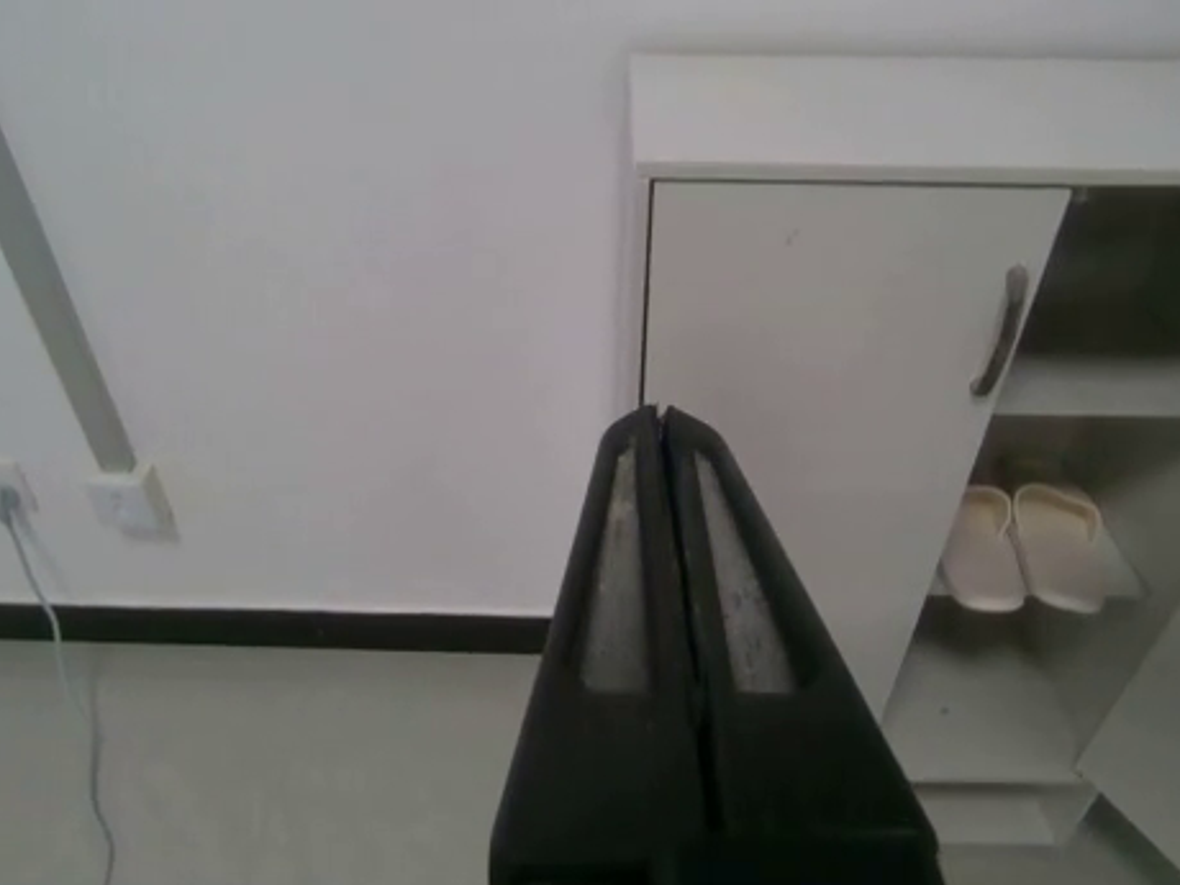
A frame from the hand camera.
width (the white slipper at x=1053, y=511) = 8.1 cm
the white slipper at x=1053, y=511 camera distance = 81.4 cm
the white slipper at x=1053, y=511 to the curved metal handle at x=986, y=380 straight line = 35.6 cm
